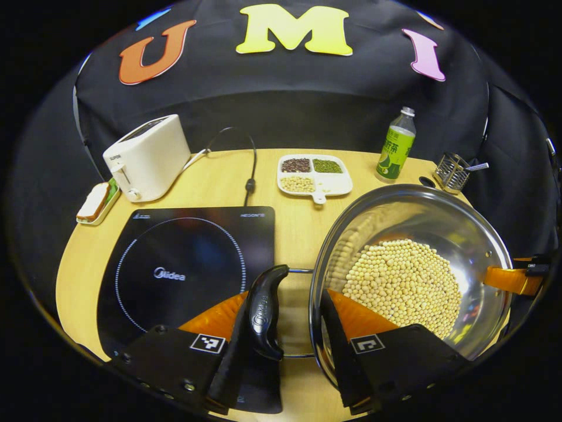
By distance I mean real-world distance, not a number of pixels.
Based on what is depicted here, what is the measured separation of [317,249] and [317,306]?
0.161 metres

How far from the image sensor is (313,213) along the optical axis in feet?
1.046

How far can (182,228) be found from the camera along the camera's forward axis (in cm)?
24.0

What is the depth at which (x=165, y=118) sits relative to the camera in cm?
34.7

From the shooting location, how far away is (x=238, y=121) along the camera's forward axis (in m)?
0.476

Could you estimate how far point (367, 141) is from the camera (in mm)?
539

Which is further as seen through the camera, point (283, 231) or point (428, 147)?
point (428, 147)

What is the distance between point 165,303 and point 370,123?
686 millimetres

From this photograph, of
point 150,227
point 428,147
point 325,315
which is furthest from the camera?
point 428,147

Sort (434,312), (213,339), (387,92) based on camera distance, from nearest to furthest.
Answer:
1. (213,339)
2. (434,312)
3. (387,92)

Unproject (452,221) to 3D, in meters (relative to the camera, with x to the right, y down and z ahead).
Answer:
(0.236, 0.015, 0.178)

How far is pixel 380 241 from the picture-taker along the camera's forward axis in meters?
0.214

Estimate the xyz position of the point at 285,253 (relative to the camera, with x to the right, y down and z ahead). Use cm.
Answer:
(0.6, 7.0, 26.5)

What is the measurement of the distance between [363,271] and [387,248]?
2.09 inches

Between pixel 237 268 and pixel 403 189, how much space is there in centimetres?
21.8

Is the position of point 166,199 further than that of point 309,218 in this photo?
Yes

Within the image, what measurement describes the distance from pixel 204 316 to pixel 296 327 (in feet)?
0.441

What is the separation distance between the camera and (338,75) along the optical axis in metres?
0.369

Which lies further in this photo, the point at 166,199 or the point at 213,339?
the point at 166,199

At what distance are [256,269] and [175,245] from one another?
0.387 ft

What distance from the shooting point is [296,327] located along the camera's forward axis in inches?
7.09

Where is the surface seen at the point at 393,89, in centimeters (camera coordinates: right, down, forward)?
(33.5, -43.3, 38.1)

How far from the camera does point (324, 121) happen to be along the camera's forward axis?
488mm
